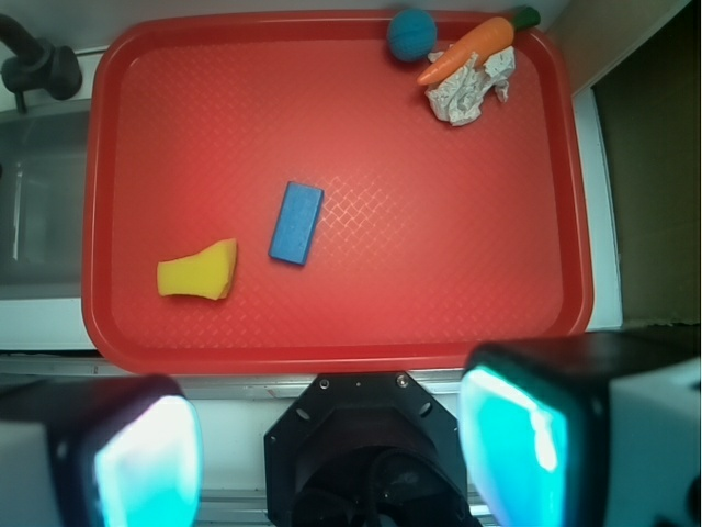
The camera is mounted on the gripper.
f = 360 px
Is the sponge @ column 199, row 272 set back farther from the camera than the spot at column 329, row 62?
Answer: no
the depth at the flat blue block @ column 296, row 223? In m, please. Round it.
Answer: 0.28 m
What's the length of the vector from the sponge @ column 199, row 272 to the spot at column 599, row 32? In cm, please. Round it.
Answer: 36 cm
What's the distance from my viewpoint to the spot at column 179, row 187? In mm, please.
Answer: 299 mm
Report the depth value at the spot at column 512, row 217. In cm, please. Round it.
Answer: 30 cm
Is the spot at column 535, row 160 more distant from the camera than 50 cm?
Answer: no
